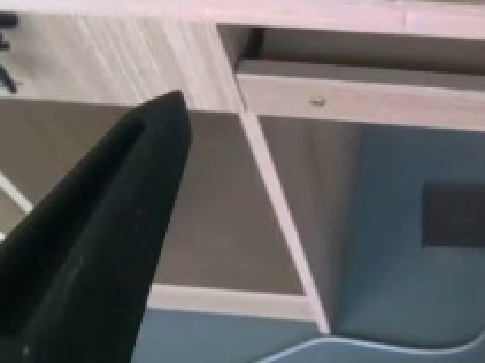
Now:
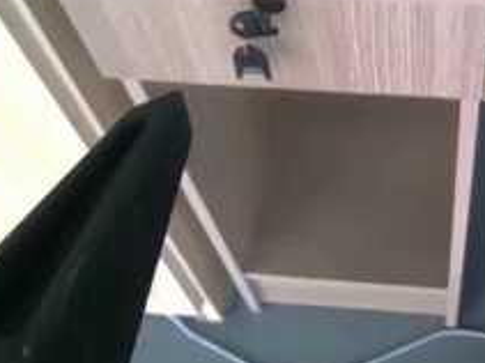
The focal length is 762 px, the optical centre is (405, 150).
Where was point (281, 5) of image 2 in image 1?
[13, 21]
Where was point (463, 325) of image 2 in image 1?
[337, 332]
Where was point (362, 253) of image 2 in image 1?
[226, 260]
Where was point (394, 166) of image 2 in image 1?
hidden
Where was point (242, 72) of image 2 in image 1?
out of view
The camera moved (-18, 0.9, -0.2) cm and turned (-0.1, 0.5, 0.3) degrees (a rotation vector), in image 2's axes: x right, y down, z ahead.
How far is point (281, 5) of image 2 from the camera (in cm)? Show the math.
Same point in image 1: (13, 21)
Lens distortion: small
Corrected for the turn = (13, 21) rotated by (0.1, -0.5, -0.3) degrees = (4, 21)
Shift in x = 4 - 281 = -277 px
Pixels from centre = 4 - 405 = -401 px
Depth = (focal length * move right - pixels from centre * move ahead) / shift = (762 * (-18) - (-401) * (-0.2)) / (-277) = (-13716 - 80.2) / (-277) = -13796.2 / (-277) = 49.8 cm
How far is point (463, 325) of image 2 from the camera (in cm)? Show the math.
Same point in image 1: (337, 332)
Lens distortion: small
Corrected for the turn = (337, 332) rotated by (0.1, -0.5, -0.3) degrees = (331, 331)
Shift in x = 331 - 463 = -132 px
Pixels from centre = 331 - 405 = -74 px
Depth = (focal length * move right - pixels from centre * move ahead) / shift = (762 * (-18) - (-74) * (-0.2)) / (-132) = (-13716 - 14.8) / (-132) = -13730.8 / (-132) = 104.0 cm
